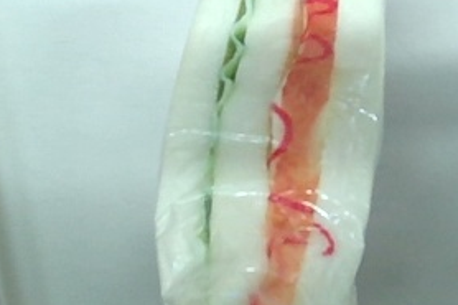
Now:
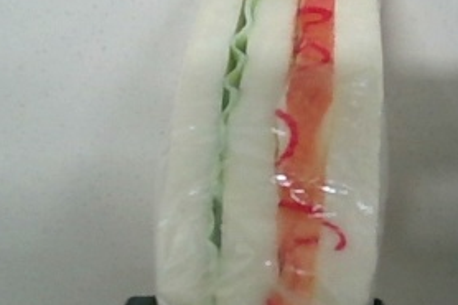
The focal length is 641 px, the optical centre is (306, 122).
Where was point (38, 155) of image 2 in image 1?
[155, 103]
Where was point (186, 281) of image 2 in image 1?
moved
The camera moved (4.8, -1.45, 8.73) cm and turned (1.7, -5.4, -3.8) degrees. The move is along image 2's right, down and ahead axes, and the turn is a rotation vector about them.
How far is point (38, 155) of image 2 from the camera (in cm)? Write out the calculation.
Same point in image 1: (155, 103)
Lens distortion: small
Corrected for the turn = (155, 103) rotated by (-1.7, 5.4, 3.8) degrees = (219, 114)
Shift in x = 219 - 38 = 181 px
Pixels from centre = 219 - 306 = -87 px
Depth = (focal length * move right - pixels from centre * move ahead) / shift = (641 * 4.8 - (-87) * 8.73) / 181 = (3076.8 - (-759.51)) / 181 = 3836.31 / 181 = 21.2 cm
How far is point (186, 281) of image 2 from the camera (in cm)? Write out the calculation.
Same point in image 1: it moved, so can't triangulate
Depth by eye ≈ 13.5 cm
